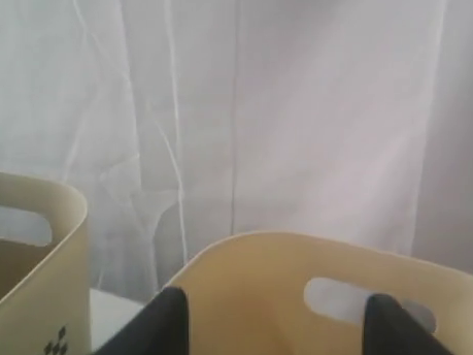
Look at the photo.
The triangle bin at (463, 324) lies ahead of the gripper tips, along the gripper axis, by 13 centimetres.
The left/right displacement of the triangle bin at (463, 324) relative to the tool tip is 10 centimetres to the right.
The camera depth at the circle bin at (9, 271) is 33 centimetres.
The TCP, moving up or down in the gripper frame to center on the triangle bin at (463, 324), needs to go 9 centimetres down.
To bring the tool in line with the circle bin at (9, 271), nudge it left.
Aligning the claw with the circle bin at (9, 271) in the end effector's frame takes 17 centimetres to the left and 10 centimetres down.
